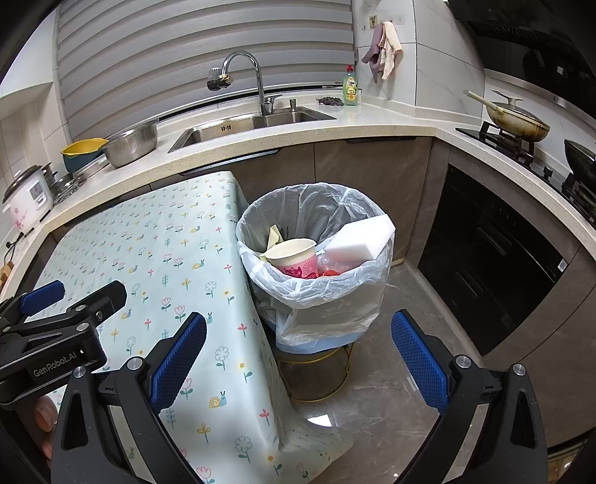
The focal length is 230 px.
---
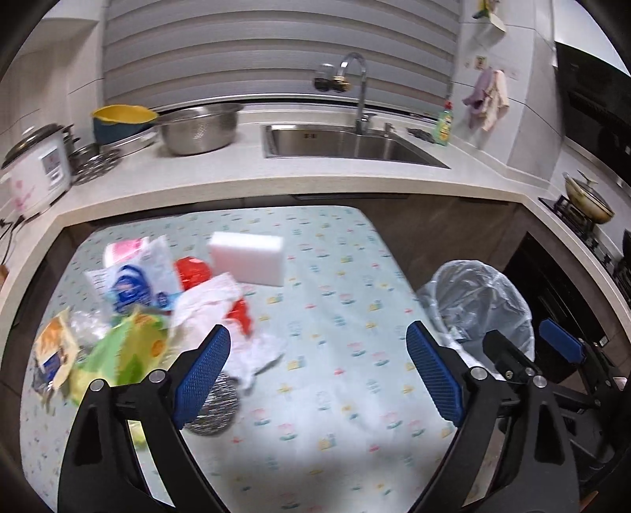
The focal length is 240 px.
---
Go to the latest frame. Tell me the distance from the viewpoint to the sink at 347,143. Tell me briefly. 91.1 centimetres from the camera.
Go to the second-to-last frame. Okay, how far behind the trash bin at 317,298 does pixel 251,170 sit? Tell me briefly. Pixel 251,170 is farther by 35.9 centimetres.
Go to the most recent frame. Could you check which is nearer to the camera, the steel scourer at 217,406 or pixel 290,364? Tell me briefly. I'd say the steel scourer at 217,406.
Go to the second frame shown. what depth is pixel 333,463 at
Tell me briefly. About 17.0 centimetres from the camera.
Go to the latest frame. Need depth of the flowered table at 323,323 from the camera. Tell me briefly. About 29.8 centimetres.
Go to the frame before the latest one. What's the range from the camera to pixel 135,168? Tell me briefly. Maybe 55.9 centimetres.
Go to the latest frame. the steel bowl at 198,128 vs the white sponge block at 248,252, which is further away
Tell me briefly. the steel bowl
